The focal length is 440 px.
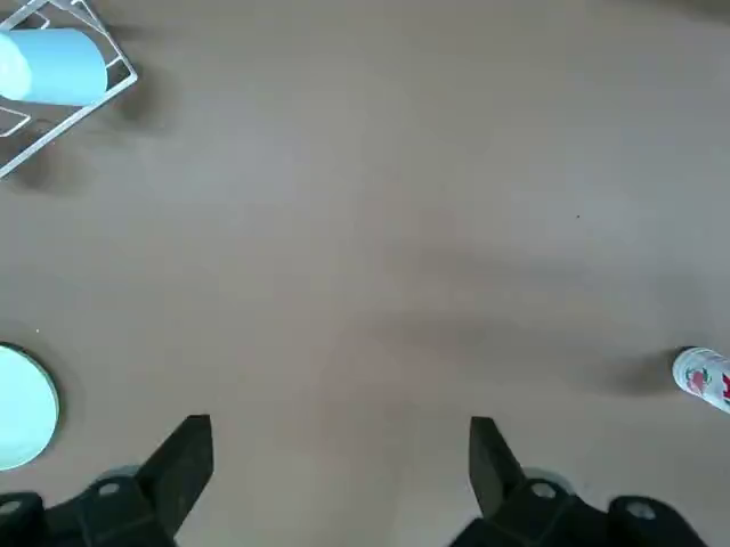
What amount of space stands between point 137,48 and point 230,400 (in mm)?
478

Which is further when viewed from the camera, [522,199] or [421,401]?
[421,401]

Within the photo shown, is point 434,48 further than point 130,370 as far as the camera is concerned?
No

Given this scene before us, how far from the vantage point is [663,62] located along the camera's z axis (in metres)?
0.563

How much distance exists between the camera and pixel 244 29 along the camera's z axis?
550mm

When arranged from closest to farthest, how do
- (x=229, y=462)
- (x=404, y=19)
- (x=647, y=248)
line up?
(x=404, y=19) → (x=647, y=248) → (x=229, y=462)

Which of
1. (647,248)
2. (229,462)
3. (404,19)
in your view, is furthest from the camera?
(229,462)

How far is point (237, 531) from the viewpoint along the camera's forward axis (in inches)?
25.89

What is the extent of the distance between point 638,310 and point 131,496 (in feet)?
2.213

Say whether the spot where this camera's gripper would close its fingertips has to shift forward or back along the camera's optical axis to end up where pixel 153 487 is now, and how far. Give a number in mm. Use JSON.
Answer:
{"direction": "back", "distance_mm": 50}

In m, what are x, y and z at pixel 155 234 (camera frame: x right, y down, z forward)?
(-0.282, -0.061, 0.587)

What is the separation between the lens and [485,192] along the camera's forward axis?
0.586 metres

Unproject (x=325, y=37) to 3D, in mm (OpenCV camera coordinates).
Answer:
(-52, -306, 553)

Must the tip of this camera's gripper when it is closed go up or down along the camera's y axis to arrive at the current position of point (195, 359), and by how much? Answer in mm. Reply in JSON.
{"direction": "down", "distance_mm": 61}

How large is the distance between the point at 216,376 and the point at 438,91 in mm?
487

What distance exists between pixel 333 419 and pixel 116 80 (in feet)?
1.747

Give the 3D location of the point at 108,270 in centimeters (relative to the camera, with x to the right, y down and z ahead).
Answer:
(-34.9, -1.2, 59.4)

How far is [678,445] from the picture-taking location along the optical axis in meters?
0.647

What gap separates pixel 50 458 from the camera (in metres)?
0.635

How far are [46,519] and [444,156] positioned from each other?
1.819 feet

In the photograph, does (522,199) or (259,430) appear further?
(259,430)

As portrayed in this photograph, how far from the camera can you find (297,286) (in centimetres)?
60.2

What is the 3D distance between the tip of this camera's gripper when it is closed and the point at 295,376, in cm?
48.2

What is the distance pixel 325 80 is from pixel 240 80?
109mm

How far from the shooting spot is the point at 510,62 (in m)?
0.561

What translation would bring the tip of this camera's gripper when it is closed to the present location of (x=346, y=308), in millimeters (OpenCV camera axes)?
(-20, -12, 451)

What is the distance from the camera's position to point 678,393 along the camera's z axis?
2.083ft
